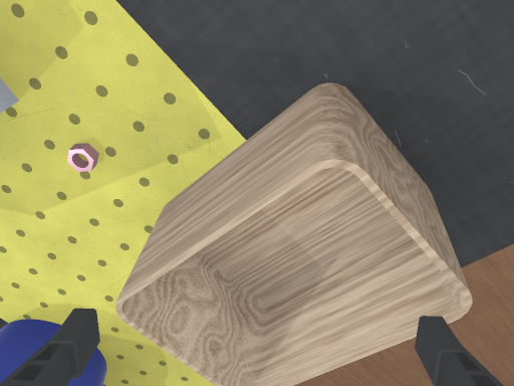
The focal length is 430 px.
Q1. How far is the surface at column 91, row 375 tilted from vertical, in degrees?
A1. 8 deg.

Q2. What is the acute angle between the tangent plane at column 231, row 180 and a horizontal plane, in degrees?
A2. 90 deg.

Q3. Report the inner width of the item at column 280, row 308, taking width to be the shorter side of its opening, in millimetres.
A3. 82 millimeters.

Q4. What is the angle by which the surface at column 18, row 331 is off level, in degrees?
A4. 82 deg.

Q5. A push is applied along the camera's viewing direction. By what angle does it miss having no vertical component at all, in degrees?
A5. 55 deg.

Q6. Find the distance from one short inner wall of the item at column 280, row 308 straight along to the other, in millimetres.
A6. 119 millimeters.

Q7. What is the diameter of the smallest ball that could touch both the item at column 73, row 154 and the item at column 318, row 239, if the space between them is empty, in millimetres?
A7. 41 millimeters.

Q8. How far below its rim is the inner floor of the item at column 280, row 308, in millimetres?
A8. 64 millimeters.

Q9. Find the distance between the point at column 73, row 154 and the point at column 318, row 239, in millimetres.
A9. 134 millimeters.

